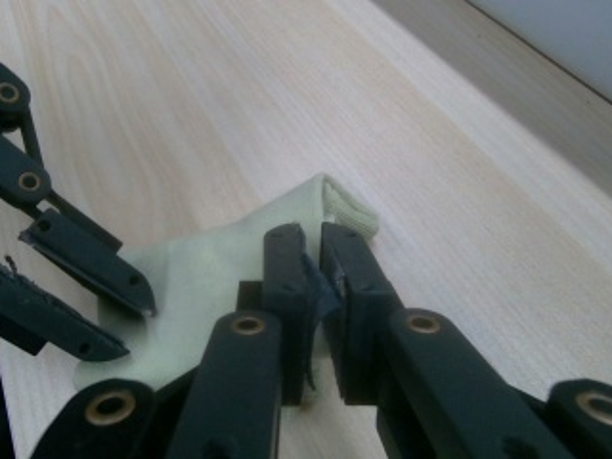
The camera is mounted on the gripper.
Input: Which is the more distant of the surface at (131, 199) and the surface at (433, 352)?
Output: The surface at (131, 199) is further away.
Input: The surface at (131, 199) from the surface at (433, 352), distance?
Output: About 0.140 m.
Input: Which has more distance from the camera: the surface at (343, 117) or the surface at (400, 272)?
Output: The surface at (343, 117), by depth.
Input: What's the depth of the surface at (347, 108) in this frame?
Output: Approximately 0.176 m.
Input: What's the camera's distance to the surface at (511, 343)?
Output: 0.131 m, roughly.
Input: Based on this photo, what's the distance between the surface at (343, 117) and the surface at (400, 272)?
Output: I'd say 0.070 m.
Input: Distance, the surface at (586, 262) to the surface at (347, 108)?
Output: 0.101 m or so.
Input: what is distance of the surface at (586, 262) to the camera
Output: The surface at (586, 262) sits about 0.140 m away.
